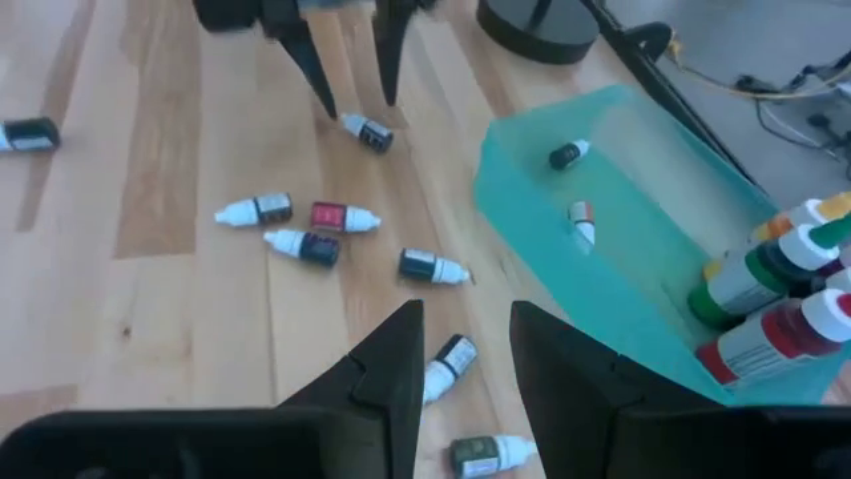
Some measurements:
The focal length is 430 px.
How far apart sideways are the gripper tips and the green tray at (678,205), and in what direction?
[a] right: 23 cm [b] left: 23 cm
a
Find the depth of the green tray.
[a] 40 cm [b] 22 cm [c] 74 cm
a
